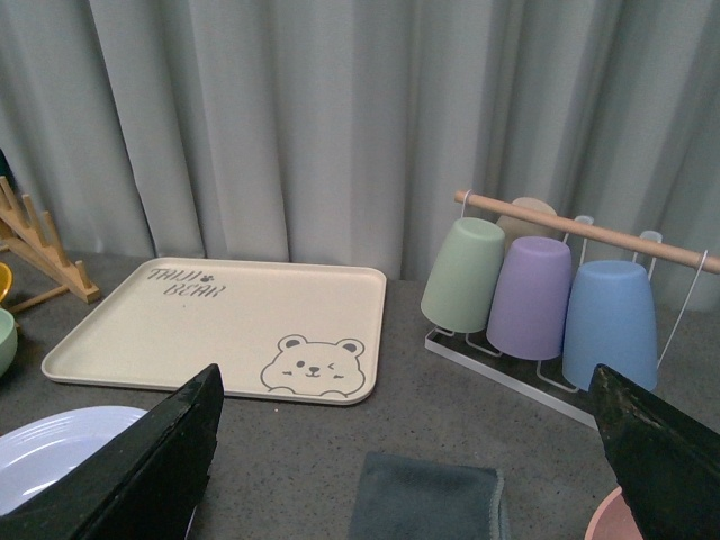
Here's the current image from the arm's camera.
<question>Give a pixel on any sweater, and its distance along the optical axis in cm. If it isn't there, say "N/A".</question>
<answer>N/A</answer>
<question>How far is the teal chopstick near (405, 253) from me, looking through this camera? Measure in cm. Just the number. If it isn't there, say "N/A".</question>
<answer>N/A</answer>
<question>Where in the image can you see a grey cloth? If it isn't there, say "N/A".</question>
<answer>(428, 500)</answer>
